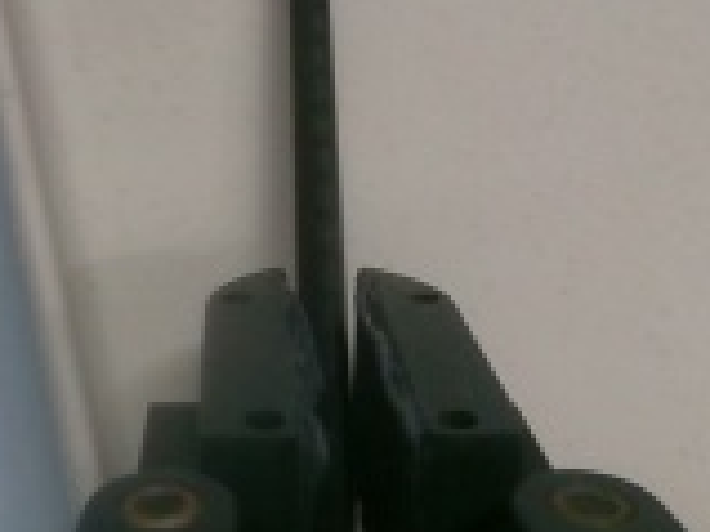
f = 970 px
1. Let me know the depth of the chopstick @ (314,29).
about 13.1 centimeters
2. Let me know the depth of point (555,279).
about 13.6 centimeters
3. Let me know the depth of point (73,145).
about 11.3 centimeters
4. Let me know the depth of point (33,136).
about 10.9 centimeters
5. Let me know the depth of point (542,257).
about 13.7 centimeters
